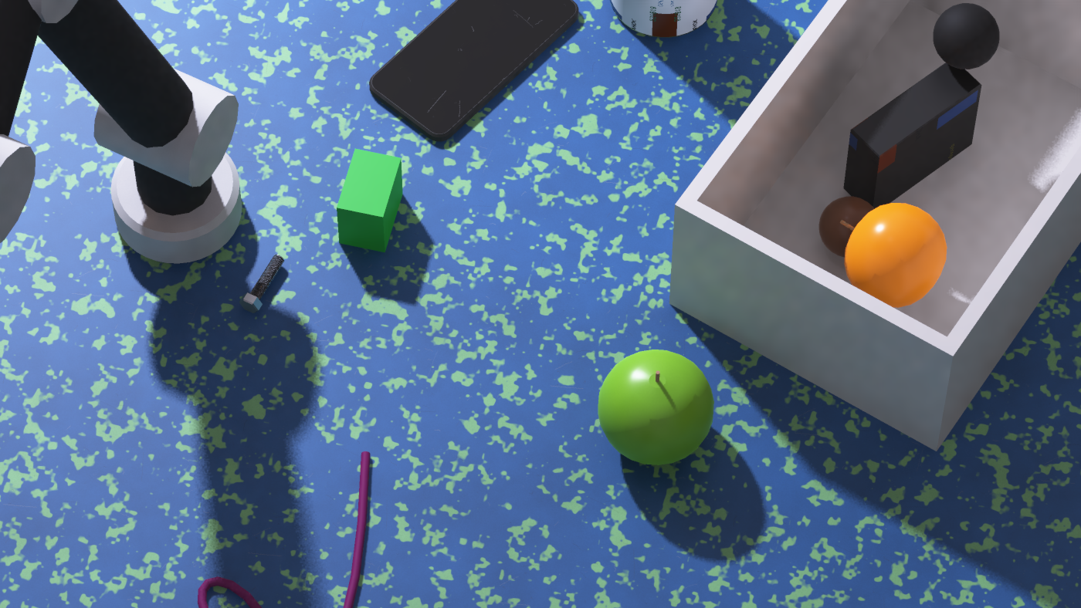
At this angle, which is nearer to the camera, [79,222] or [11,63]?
[11,63]

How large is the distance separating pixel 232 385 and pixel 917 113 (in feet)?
1.553

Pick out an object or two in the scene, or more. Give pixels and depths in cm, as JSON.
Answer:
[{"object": "bolt", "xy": [261, 285], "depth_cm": 271.4}, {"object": "block", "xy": [370, 200], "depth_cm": 270.8}]

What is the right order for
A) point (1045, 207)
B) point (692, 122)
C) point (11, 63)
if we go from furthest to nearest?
point (692, 122)
point (1045, 207)
point (11, 63)

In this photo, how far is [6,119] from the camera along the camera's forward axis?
2292 mm

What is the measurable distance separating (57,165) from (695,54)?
432 millimetres

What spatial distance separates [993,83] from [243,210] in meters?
0.506

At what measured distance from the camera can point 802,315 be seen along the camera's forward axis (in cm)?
263.1

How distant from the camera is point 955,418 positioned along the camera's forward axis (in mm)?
2666

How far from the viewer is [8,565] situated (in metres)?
2.620

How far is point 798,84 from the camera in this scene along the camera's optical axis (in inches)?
106.05

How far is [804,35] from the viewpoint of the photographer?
268.3 cm

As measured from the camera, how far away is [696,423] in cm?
261.6

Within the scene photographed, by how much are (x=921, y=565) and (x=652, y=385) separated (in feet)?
0.665

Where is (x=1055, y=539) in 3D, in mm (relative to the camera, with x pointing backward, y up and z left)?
(-2632, -148, -322)

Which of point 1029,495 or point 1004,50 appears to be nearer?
point 1029,495

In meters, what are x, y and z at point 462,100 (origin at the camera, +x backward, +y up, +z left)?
(-2.790, 0.135, 0.052)

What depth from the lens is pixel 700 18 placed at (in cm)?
281.8
